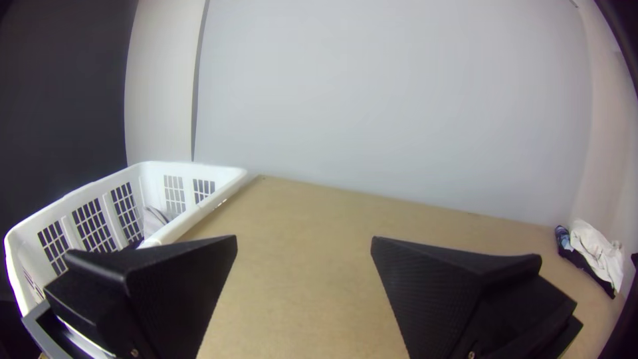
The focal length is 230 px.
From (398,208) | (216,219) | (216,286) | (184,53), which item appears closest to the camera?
(216,286)

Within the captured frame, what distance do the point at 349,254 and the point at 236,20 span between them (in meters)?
0.854

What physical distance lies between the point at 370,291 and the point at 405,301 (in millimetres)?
189

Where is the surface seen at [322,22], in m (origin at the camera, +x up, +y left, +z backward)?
(0.524, -0.065, -0.611)

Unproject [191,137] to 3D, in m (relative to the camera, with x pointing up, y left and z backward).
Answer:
(0.193, 0.467, -0.866)

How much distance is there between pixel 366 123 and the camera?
0.684m

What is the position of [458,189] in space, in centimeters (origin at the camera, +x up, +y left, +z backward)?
(-1.8, -54.2, -66.4)

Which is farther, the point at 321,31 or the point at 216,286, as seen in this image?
the point at 321,31

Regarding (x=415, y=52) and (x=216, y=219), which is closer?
(x=216, y=219)

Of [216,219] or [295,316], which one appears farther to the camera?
[216,219]

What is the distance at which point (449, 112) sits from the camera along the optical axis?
596mm

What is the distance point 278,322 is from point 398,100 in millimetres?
673

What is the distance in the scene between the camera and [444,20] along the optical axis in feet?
1.624

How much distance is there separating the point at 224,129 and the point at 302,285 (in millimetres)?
718

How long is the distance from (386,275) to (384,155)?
0.662 metres

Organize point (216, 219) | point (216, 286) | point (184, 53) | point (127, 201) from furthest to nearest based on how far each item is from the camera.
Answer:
point (184, 53)
point (127, 201)
point (216, 219)
point (216, 286)

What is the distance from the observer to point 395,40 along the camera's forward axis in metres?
0.573

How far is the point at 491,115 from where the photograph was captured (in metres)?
0.551

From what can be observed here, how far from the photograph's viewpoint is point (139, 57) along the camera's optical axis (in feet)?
2.680

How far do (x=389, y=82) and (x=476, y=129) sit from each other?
1.105 feet

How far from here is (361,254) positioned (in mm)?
309

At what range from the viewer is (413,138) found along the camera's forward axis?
658 millimetres

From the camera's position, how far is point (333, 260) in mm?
292
